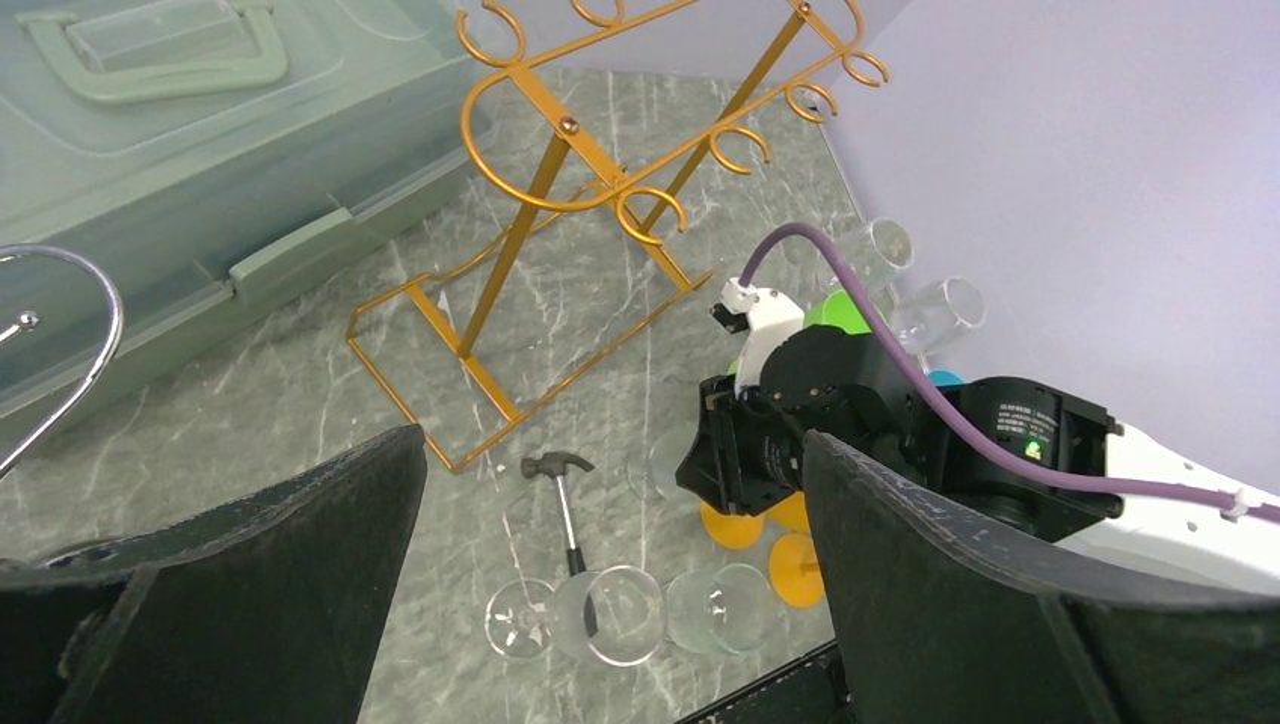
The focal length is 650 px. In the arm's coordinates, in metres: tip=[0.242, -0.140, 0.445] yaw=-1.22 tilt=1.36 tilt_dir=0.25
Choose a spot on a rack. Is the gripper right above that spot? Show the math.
Rack: pixel (615, 184)
Where the gripper would land: (383, 605)
Gap right in the picture: about 0.036 m
Gap up in the picture: about 0.162 m
Picture right, in the arm's axes = (cos(yaw), sin(yaw)) = (cos(-1.22), sin(-1.22)) = (0.344, -0.939)
Picture up, in the arm's axes = (-sin(yaw), cos(yaw)) = (0.939, 0.344)
Move = gap right * picture right + gap up * picture up = 0.036 * (0.344, -0.939) + 0.162 * (0.939, 0.344) = (0.165, 0.022) m
Target = tip + move = (0.242, -0.140) + (0.165, 0.022) = (0.407, -0.118) m
Distance to move = sqrt(0.165^2 + 0.022^2) = 0.166 m
Lined up (within 0.02 m)? 0.166 >= 0.02, so no
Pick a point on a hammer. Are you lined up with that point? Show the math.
Hammer: pixel (548, 466)
Where the gripper would land: (383, 605)
Gap right in the picture: about 0.118 m
Gap up in the picture: about 0.124 m
Picture right, in the arm's axes = (cos(yaw), sin(yaw)) = (cos(-1.22), sin(-1.22)) = (0.344, -0.939)
Picture up, in the arm's axes = (-sin(yaw), cos(yaw)) = (0.939, 0.344)
Move = gap right * picture right + gap up * picture up = 0.118 * (0.344, -0.939) + 0.124 * (0.939, 0.344) = (0.157, -0.068) m
Target = tip + move = (0.242, -0.140) + (0.157, -0.068) = (0.399, -0.208) m
Distance to move = sqrt(0.157^2 + (-0.068)^2) = 0.171 m
Lined up (within 0.02 m)? 0.171 >= 0.02, so no
